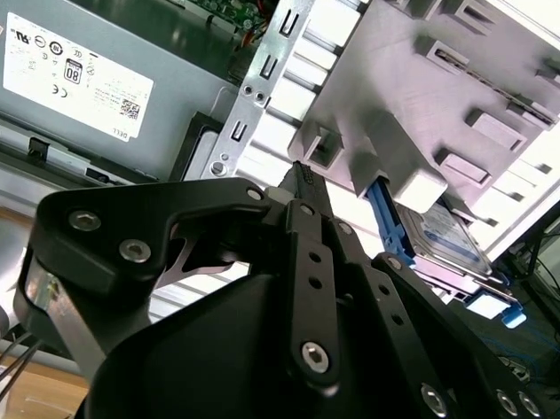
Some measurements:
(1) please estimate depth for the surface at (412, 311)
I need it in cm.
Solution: 10.5
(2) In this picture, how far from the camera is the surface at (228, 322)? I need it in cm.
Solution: 7.1
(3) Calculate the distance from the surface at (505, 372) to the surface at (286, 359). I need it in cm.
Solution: 6.2
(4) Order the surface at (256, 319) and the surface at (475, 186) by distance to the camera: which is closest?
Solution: surface at (256, 319)
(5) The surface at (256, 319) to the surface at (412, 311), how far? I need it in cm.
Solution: 5.4
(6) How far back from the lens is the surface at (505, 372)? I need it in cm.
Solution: 8.6
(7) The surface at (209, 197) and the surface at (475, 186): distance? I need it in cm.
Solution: 36.9
